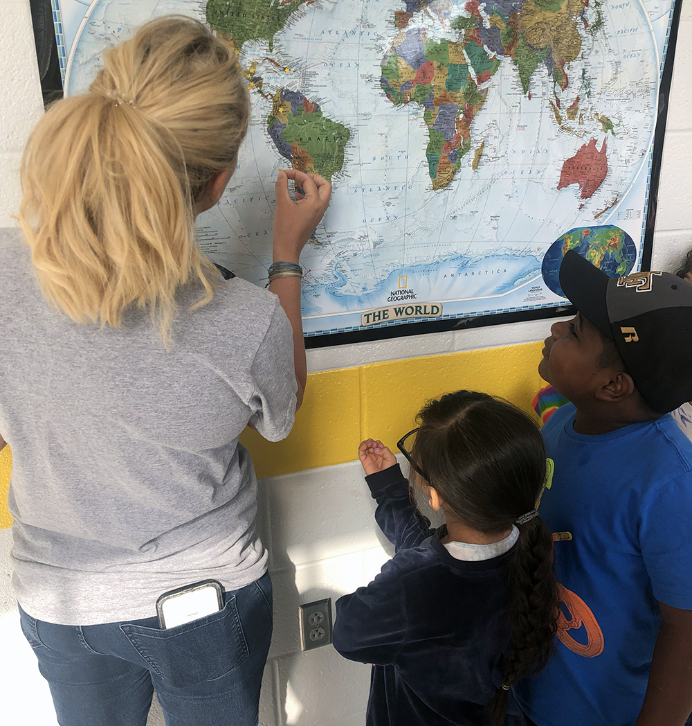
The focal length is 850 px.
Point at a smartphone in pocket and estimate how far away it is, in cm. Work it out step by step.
Pixel: (189, 603)
Edge pixels: (158, 615), (223, 589)
Apparent span = √((223 − 158)² + (615 − 589)²) = 70 px
Physical span ≈ 8.7 cm
Distance from the camera = focal length × physical span ÷ apparent span = 850 × 8.7 ÷ 70 = 105.6 cm
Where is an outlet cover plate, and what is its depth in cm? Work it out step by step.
Pixel: (315, 623)
Edge pixels: (311, 649), (319, 600)
Apparent span = √((319 − 311)² + (649 − 600)²) = 50 px
Physical span ≈ 9.1 cm
Distance from the camera = focal length × physical span ÷ apparent span = 850 × 9.1 ÷ 50 = 154.7 cm
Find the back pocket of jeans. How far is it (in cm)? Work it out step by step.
Pixel: (193, 647)
Edge pixels: (139, 654), (243, 639)
Apparent span = √((243 − 139)² + (654 − 639)²) = 105 px
Physical span ≈ 13.4 cm
Distance from the camera = focal length × physical span ÷ apparent span = 850 × 13.4 ÷ 105 = 108.5 cm
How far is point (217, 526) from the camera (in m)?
1.079
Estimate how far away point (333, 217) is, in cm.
132.9
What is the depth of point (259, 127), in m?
1.231
